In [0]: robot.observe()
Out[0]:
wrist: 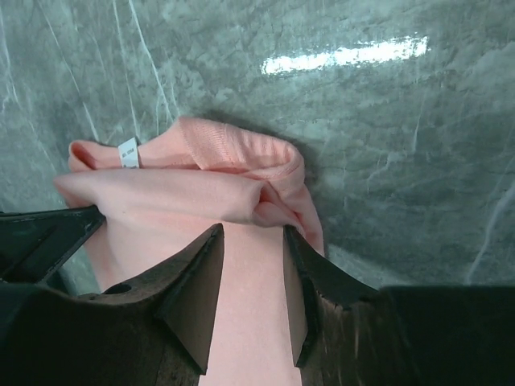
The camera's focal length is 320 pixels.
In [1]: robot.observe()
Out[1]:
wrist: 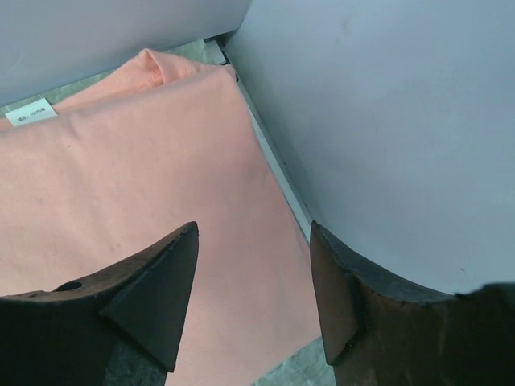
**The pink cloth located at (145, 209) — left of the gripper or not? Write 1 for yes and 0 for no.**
1

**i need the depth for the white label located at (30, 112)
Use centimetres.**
19.7

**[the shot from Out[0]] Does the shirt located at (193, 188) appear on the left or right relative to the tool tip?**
left

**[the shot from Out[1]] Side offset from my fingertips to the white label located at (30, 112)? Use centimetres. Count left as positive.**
14.2

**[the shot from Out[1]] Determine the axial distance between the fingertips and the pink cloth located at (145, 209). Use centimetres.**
3.6

